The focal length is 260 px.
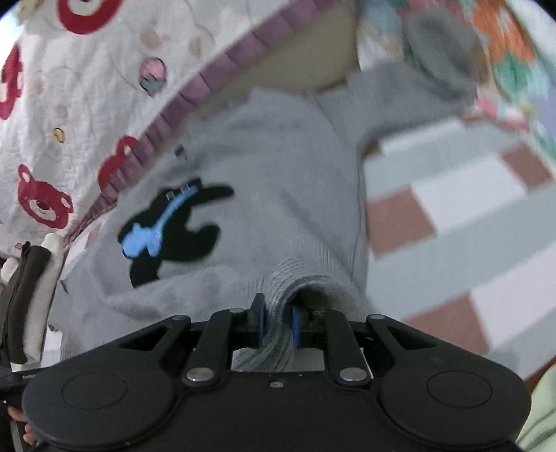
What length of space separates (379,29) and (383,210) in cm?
37.5

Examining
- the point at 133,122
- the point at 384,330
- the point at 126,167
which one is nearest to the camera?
the point at 384,330

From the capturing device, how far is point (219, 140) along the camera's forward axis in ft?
1.33

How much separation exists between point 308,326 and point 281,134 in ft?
1.08

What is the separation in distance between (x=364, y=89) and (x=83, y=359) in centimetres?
48.3

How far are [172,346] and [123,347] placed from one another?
1.7cm

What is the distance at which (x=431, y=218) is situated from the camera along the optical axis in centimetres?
21.7

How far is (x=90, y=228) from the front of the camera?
0.58 metres

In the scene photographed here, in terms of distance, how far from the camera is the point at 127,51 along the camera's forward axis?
33.3 cm

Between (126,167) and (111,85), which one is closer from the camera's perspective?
(111,85)

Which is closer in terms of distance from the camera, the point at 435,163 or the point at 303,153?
the point at 435,163

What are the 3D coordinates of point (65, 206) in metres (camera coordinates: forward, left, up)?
(0.576, 0.636, 0.098)

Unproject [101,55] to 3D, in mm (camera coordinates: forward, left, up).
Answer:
(320, 346, 362)

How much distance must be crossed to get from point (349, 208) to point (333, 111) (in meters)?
0.22

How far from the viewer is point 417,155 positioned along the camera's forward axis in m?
0.27

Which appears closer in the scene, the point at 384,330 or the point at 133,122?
the point at 384,330

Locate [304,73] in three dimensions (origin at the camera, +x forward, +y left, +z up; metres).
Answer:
(0.436, -0.058, 0.329)

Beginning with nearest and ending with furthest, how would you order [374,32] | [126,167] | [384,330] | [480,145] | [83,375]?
[83,375] → [384,330] → [480,145] → [374,32] → [126,167]

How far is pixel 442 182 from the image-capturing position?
23.3 centimetres

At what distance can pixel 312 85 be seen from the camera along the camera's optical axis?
0.46 metres

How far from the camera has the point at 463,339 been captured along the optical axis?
15.0cm

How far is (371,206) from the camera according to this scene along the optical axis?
0.25 metres

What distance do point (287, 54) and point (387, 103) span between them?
0.21 meters
